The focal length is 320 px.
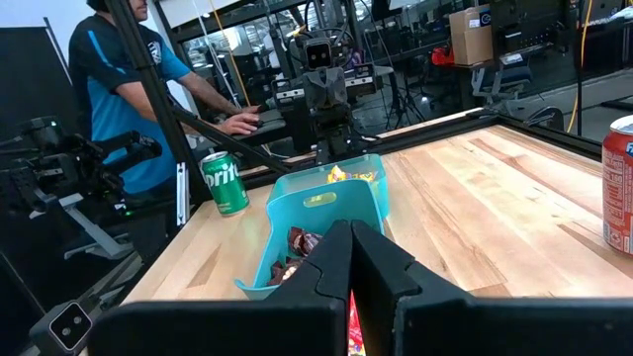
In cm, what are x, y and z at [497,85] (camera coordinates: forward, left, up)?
(316.4, -173.0, 91.5)

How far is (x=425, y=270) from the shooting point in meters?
0.069

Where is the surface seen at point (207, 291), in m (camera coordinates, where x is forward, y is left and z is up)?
(0.434, 0.157, -0.154)

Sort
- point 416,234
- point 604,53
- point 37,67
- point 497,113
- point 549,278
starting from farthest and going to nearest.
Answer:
point 604,53, point 37,67, point 497,113, point 416,234, point 549,278

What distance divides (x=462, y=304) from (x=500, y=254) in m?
0.364

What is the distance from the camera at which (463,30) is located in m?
2.221

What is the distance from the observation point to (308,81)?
1.802 ft

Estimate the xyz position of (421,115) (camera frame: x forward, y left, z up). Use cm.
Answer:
(363.1, -112.4, 70.9)

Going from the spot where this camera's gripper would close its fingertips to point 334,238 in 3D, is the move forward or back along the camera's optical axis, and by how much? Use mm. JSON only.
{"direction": "back", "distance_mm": 22}

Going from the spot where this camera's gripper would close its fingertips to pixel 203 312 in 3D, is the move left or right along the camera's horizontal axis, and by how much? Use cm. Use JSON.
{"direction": "left", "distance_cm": 2.3}

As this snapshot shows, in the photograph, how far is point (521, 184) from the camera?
0.468 m

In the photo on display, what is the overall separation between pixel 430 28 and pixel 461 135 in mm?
3089

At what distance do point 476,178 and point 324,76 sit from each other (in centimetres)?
30.4

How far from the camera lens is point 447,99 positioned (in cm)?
355.0

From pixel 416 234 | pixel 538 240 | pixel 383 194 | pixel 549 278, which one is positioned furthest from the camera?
pixel 383 194

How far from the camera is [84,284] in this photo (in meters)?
2.245

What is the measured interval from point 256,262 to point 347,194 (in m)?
0.166

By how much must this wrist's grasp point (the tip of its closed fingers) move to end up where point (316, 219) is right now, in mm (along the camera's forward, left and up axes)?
(355, 19, -41)

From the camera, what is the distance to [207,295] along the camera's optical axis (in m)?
0.425

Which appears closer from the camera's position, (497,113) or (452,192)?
(452,192)

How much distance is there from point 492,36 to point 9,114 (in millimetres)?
3001

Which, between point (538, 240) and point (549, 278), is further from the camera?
point (538, 240)

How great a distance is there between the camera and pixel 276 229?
0.440 metres

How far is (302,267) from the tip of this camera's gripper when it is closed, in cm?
4.2

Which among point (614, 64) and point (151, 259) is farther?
point (614, 64)

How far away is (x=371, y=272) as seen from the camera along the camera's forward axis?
0.076 m

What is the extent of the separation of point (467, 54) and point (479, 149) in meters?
1.962
